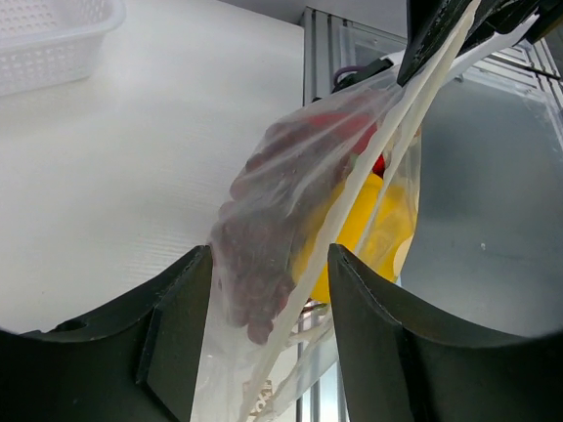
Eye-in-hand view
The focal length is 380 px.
Is the white basket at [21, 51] on the gripper's right or left side?

left

The white basket — how far ahead of the fingertips along the approach axis?

10.2 in

